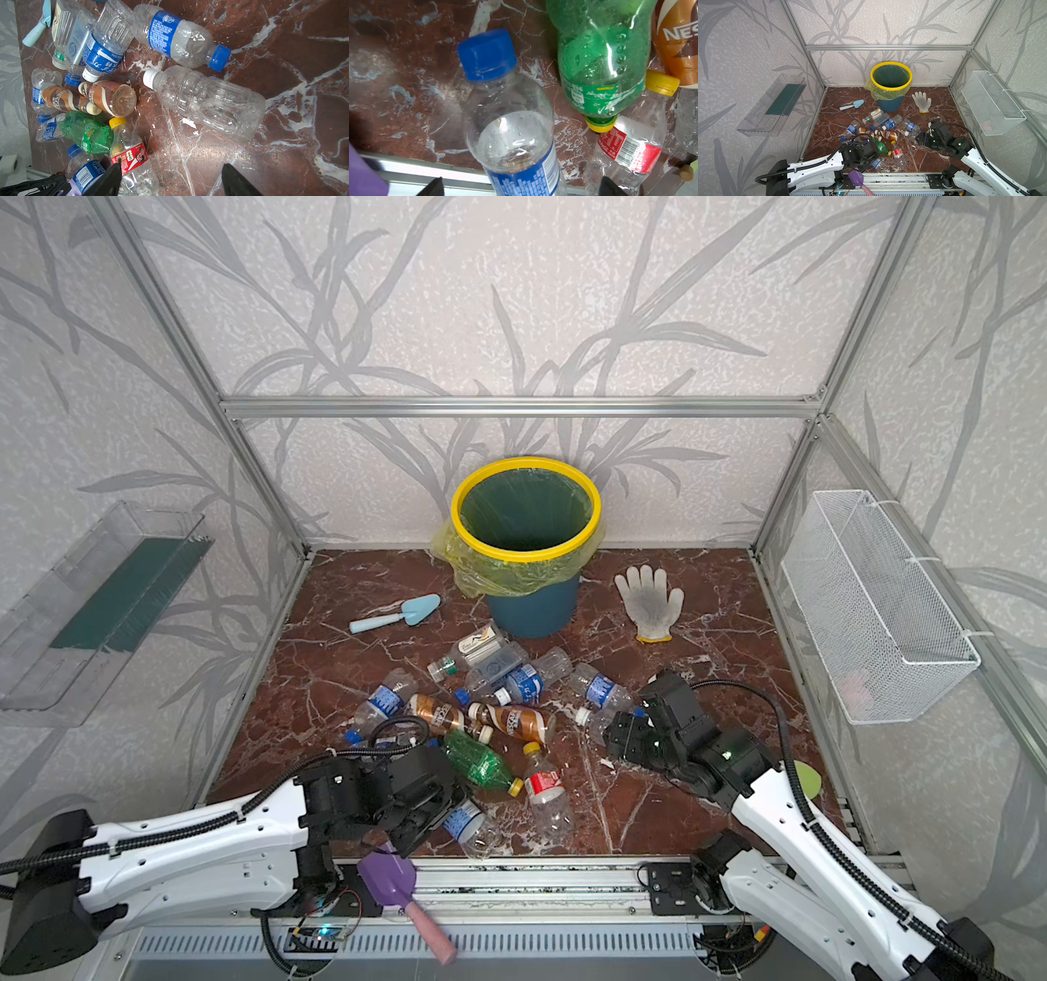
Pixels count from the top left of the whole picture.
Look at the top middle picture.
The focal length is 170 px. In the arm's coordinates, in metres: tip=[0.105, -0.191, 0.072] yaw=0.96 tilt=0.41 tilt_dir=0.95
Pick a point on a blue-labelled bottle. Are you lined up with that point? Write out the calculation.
Blue-labelled bottle: pixel (515, 148)
Going straight down, the gripper lands at: (511, 171)
Gap right in the image ≈ 0.003 m
Gap up in the image ≈ 0.015 m
Image right, in the arm's axes = (cos(yaw), sin(yaw)) = (cos(0.96), sin(0.96)) = (0.574, 0.819)
Image up, in the arm's axes = (-sin(yaw), cos(yaw)) = (-0.819, 0.574)
Move = gap right × image right + gap up × image up = 0.003 × (0.574, 0.819) + 0.015 × (-0.819, 0.574) = (-0.011, 0.011) m
Goal = tip + move = (0.105, -0.191) + (-0.011, 0.011) = (0.094, -0.180) m
Distance to move = √((-0.011)² + 0.011²) = 0.016 m
Lined up (within 0.02 m)? 0.016 < 0.02, so yes
